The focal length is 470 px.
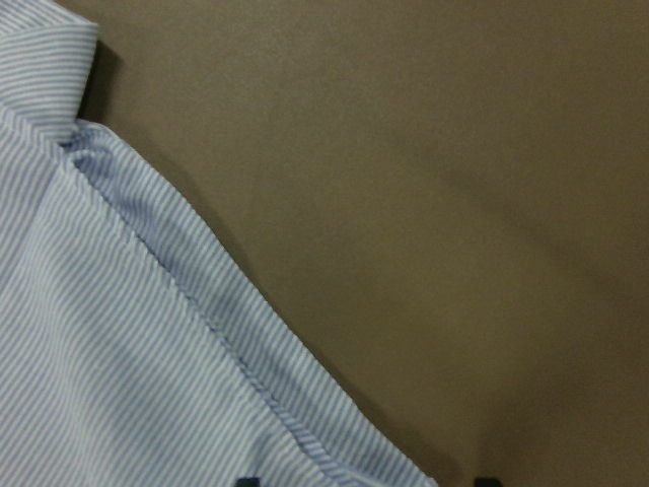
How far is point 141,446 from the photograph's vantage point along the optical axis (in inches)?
6.01

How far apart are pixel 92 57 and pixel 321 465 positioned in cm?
16.6

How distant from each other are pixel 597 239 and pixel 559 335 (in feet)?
0.107

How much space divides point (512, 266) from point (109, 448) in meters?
0.144

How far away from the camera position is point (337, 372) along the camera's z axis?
0.156 metres

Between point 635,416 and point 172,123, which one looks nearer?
point 635,416

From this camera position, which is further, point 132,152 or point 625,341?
point 132,152

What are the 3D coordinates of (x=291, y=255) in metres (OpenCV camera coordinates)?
(-0.012, 0.005, 0.163)

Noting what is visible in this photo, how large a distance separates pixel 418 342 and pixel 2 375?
0.149 meters

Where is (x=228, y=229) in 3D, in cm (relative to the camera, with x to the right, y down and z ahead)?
(-3.5, -0.4, 16.7)

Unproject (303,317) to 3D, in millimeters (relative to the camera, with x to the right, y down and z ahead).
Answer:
(-8, 26, 160)

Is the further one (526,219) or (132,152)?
(132,152)

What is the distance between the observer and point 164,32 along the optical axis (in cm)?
18.1

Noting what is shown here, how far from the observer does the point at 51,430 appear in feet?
0.540

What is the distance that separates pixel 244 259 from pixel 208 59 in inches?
3.05

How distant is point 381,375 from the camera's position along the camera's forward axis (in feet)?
0.504

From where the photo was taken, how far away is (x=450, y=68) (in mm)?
162

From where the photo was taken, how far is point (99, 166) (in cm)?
17.3

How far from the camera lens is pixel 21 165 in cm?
16.8

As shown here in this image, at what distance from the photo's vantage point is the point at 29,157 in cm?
16.8

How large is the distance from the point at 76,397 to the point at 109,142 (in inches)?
3.58
